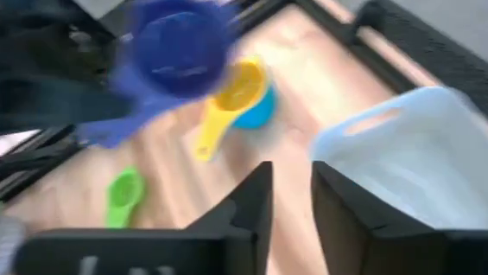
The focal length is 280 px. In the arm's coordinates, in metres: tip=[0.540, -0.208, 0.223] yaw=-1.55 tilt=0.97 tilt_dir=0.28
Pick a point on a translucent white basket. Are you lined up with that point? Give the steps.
Translucent white basket: at (427, 160)
Spot straight below the gripper: (349, 252)
Gap right in the image ~ 0.094 m
Gap up in the image ~ 0.085 m
Image right, in the arm's axes = (cos(yaw), sin(yaw)) = (cos(-1.55), sin(-1.55)) = (0.021, -1.000)
Image up, in the arm's axes = (-sin(yaw), cos(yaw)) = (1.000, 0.021)
Move = gap right * image right + gap up * image up = 0.094 * (0.021, -1.000) + 0.085 * (1.000, 0.021) = (0.087, -0.092) m
Goal = tip + move = (0.540, -0.208) + (0.087, -0.092) = (0.627, -0.300) m
Length of the move = sqrt(0.087**2 + (-0.092)**2) = 0.127 m
Lined up (within 0.02 m)? 0.127 >= 0.02, so no
